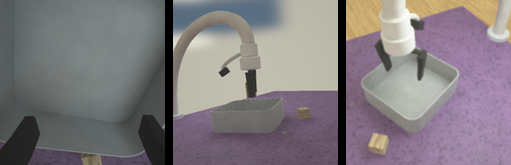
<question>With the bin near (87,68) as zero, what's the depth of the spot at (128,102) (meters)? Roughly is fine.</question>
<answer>0.03</answer>
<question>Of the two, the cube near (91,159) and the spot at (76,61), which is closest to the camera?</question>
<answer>spot at (76,61)</answer>
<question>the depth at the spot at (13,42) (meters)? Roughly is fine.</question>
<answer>0.18</answer>
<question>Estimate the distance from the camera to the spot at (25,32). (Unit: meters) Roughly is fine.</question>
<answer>0.18</answer>
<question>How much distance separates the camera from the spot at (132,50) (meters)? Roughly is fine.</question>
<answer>0.19</answer>
